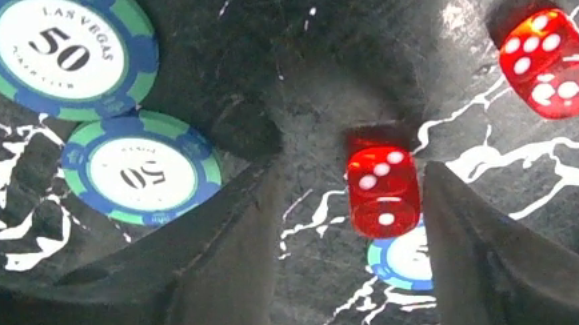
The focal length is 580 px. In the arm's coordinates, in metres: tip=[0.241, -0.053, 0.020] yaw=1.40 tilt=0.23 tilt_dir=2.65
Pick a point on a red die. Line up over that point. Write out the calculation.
Red die: pixel (383, 191)
Going straight down, the gripper lands at: (349, 172)
Offset right in the picture: about 0.008 m
Offset up in the picture: about 0.000 m
Picture right, in the arm's axes = (cos(yaw), sin(yaw)) = (cos(1.40), sin(1.40)) = (0.170, 0.985)
Picture up, in the arm's axes = (-sin(yaw), cos(yaw)) = (-0.985, 0.170)
Move = offset right * picture right + offset up * picture up = 0.008 * (0.170, 0.985) + 0.000 * (-0.985, 0.170) = (0.001, 0.008) m
Goal = tip + move = (0.241, -0.053) + (0.001, 0.008) = (0.242, -0.045) m
Distance to move = sqrt(0.001^2 + 0.008^2) = 0.008 m
Already lined up (within 0.02 m)? 0.008 < 0.02, so yes
